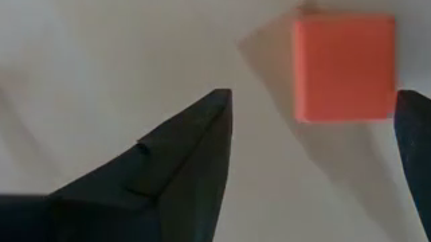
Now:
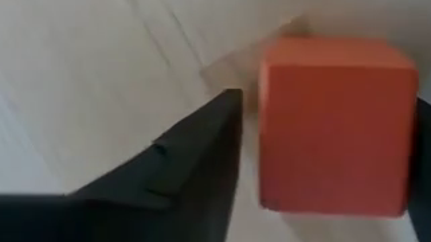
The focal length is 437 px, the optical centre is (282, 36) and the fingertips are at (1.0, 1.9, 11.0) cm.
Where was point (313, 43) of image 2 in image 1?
[323, 17]
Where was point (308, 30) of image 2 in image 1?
[317, 6]
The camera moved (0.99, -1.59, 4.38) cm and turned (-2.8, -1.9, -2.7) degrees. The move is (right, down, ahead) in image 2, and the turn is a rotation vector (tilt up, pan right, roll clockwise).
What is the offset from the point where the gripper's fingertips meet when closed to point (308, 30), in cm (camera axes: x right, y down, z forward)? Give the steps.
In image 1: (317, 6)
Lens distortion: small
Without the rotation = (317, 6) rotated by (2.8, 1.9, 2.7) degrees = (334, -14)
Parallax in y = -14 - 30 = -44 px
Pixels from centre = -14 - 36 = -50 px
Depth = (focal length * move down - pixels from centre * move ahead) / parallax = (437 * (-1.59) - (-50) * 4.38) / (-44) = (-694.83 - (-219)) / (-44) = -475.83 / (-44) = 10.8 cm
Right of the camera = (x - centre x) * depth / focal length = (308 - 282) * 10.8 / 437 = 0.6 cm
Down from the camera = (y - centre y) * depth / focal length = (30 - 36) * 10.8 / 437 = -0.1 cm
From the fingertips = (right, down, depth) - fingertips = (0.6, -0.1, 10.8) - (1.0, 1.9, 11.0) = (-0.4, -2.0, -0.2) cm
Would closing now pinch that exact spot? no
